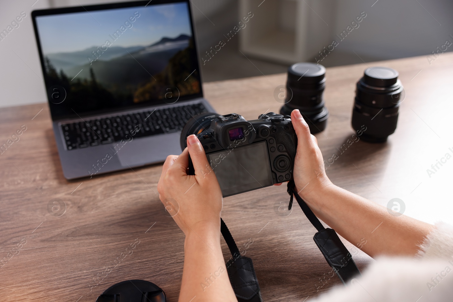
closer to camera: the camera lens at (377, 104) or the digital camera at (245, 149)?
That's the digital camera.

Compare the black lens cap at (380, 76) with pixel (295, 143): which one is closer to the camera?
Pixel (295, 143) is closer.

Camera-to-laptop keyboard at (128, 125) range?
I'd estimate 0.850 meters.

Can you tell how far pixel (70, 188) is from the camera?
Roughly 0.748 meters from the viewpoint.

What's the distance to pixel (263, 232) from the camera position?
I'd say 0.676 meters.

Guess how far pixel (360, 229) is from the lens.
That's 0.632 meters.

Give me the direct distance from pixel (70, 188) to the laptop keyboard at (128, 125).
~0.158 meters

